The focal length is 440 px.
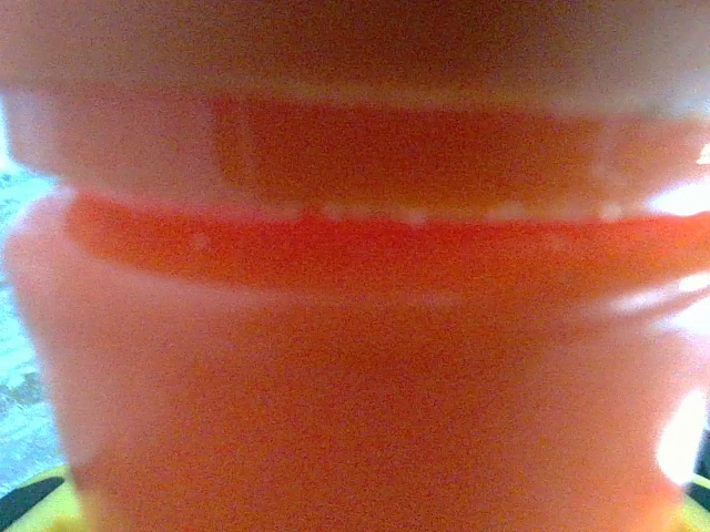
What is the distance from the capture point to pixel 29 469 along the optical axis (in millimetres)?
262

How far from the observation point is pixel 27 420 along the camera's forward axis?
0.28m
